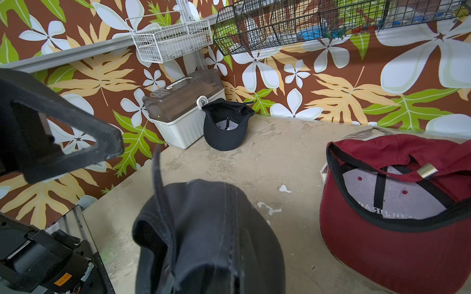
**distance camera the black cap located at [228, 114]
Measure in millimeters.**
748 mm from the camera.

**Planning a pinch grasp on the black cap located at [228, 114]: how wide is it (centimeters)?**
About 17.2 cm, judging by the image.

